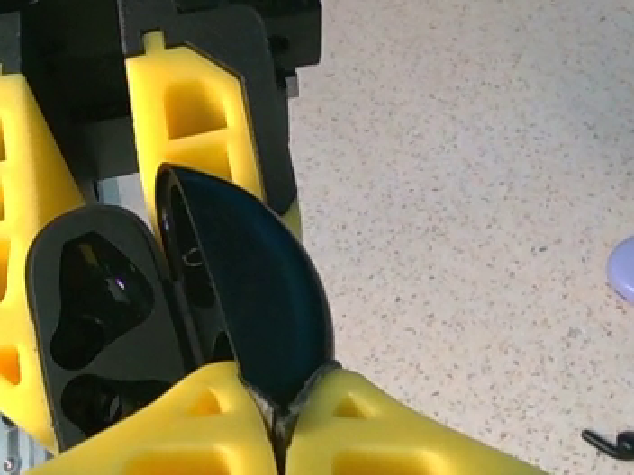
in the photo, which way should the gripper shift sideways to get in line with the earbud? Right.
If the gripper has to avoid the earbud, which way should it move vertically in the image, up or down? Up.
